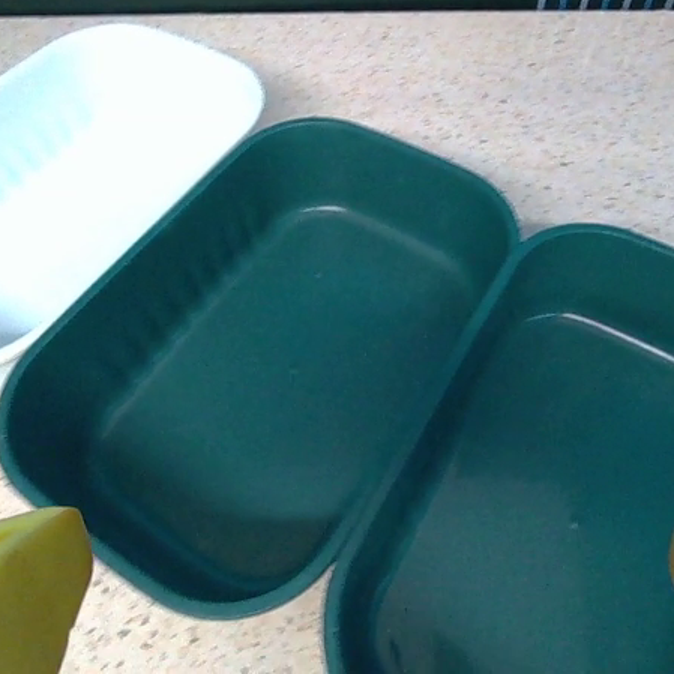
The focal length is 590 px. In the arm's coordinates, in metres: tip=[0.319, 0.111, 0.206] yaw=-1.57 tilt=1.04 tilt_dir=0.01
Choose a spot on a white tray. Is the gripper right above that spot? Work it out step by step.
White tray: pixel (54, 179)
Where the gripper would land: (382, 640)
Offset right in the image ≈ -0.217 m
Offset up in the image ≈ 0.273 m
Image right, in the arm's axes = (cos(yaw), sin(yaw)) = (cos(-1.57), sin(-1.57)) = (0.001, -1.000)
Image up, in the arm's axes = (-sin(yaw), cos(yaw)) = (1.000, 0.001)
Move = offset right · image right + offset up · image up = -0.217 · (0.001, -1.000) + 0.273 · (1.000, 0.001) = (0.273, 0.217) m
Goal = tip + move = (0.319, 0.111) + (0.273, 0.217) = (0.592, 0.328) m
Distance to move = √(0.273² + 0.217²) = 0.349 m
Lined up (within 0.02 m)? 0.349 ≥ 0.02, so no
